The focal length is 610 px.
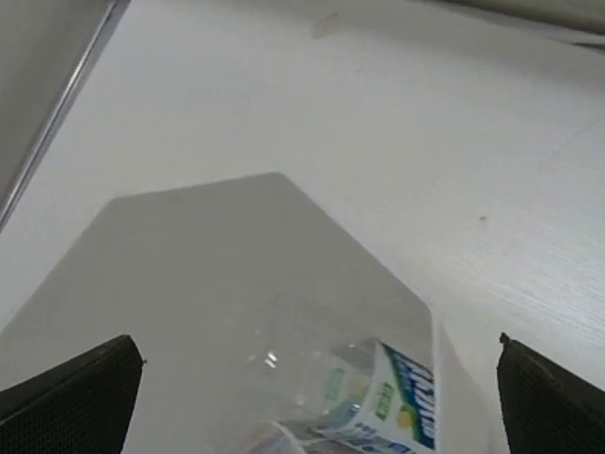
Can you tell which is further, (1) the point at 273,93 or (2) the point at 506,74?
(1) the point at 273,93

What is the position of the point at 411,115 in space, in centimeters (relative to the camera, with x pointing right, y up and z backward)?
(9.9, 10.0, -55.3)

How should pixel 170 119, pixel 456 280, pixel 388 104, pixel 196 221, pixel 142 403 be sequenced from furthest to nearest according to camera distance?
pixel 170 119, pixel 388 104, pixel 456 280, pixel 142 403, pixel 196 221

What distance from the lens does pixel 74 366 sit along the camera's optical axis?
0.406ft

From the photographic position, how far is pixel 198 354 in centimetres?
35.1

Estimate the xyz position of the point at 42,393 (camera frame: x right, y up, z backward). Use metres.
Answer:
(-0.046, -0.029, -0.107)

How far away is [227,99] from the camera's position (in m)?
0.648

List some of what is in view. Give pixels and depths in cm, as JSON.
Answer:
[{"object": "bin", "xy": [48, 312], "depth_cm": 28.5}]

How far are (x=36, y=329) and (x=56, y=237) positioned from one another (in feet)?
1.437

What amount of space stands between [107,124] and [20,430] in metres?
0.656

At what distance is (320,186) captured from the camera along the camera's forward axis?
57.0 centimetres

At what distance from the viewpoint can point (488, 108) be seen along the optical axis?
52.4cm

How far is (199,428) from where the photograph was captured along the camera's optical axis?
1.207 ft

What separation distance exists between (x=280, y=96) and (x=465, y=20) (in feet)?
0.623

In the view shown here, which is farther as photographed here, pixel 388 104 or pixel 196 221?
pixel 388 104

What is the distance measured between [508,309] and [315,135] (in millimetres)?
247

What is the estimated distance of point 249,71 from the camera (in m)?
0.647

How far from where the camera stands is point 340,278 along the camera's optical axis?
27.9 cm
